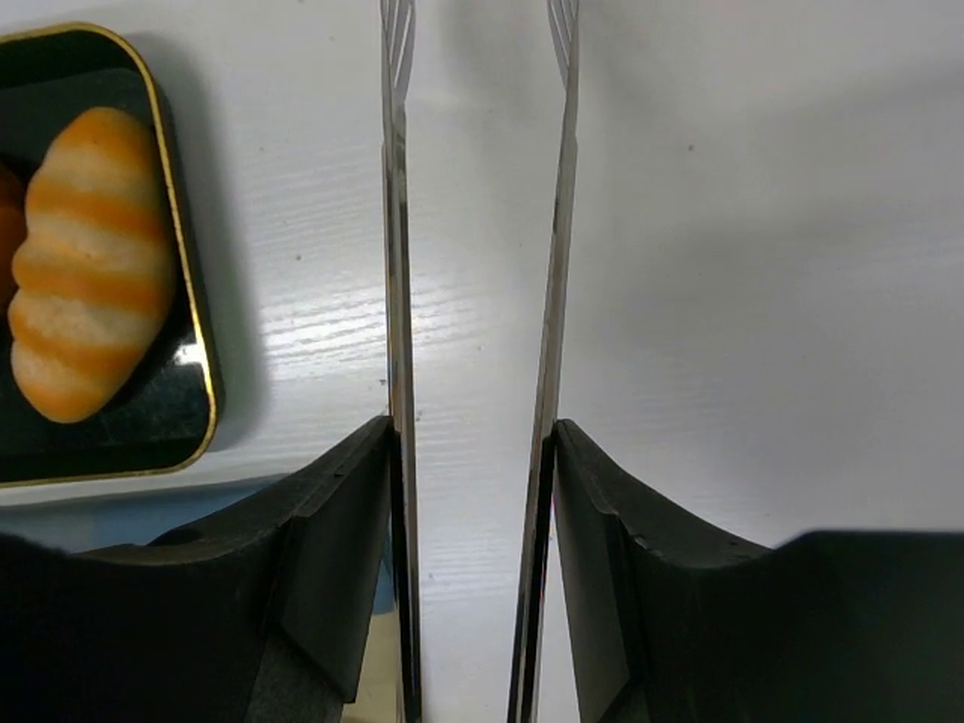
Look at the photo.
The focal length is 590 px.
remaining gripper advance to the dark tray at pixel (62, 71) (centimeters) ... 16
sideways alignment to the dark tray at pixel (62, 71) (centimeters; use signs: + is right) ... -17
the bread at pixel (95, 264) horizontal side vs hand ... left
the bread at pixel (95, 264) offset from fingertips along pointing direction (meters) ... 0.09
